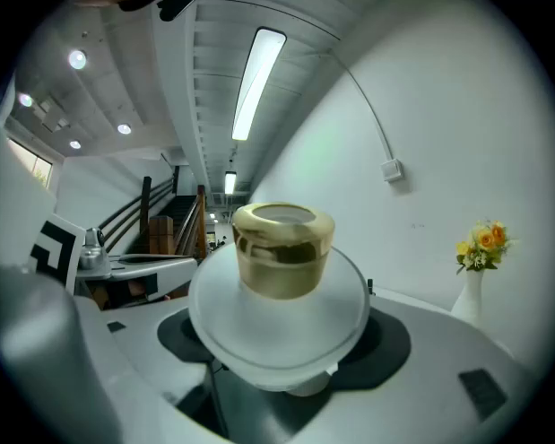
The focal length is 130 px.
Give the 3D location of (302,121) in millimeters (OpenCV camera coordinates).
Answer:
(249, -999, 1157)

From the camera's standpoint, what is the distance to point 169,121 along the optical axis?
2.10m

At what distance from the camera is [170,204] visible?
3378 mm

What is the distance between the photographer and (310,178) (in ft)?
3.70

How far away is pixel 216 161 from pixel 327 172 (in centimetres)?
220.9

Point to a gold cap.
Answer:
(283, 248)

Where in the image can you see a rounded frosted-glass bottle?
[280, 326]

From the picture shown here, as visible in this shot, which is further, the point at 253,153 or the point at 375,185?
the point at 253,153

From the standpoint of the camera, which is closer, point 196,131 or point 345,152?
point 345,152

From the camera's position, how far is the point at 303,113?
3.705ft

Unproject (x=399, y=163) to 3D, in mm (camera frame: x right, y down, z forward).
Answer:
(552, -264, 463)

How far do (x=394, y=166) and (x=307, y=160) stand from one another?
79.0 cm

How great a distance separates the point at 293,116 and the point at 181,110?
1.19 meters

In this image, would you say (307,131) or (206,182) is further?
(206,182)

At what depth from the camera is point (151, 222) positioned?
2.732ft

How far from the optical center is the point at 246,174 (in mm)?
2974

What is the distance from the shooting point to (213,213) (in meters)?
4.01

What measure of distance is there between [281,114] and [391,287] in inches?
77.41

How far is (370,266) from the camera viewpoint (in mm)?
643
